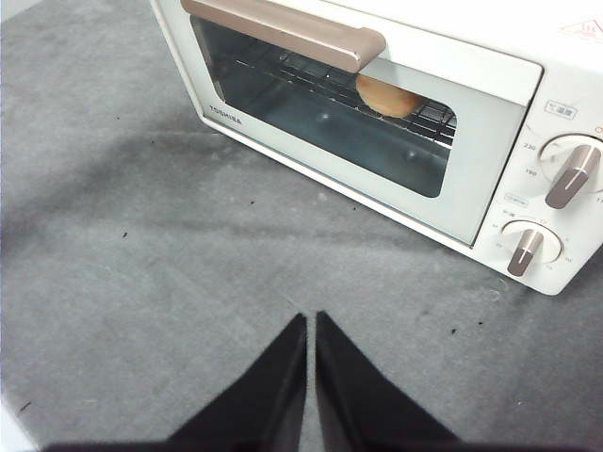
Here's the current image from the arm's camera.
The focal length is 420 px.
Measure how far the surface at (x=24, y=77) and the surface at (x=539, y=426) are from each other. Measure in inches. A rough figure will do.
27 inches
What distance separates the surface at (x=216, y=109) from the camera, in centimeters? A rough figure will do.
43 centimeters
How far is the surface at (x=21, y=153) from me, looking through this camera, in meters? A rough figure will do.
0.49 meters
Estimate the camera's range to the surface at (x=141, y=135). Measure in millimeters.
483 millimeters
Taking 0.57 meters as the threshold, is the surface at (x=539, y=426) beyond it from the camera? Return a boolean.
false
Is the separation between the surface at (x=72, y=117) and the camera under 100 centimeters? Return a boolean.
true
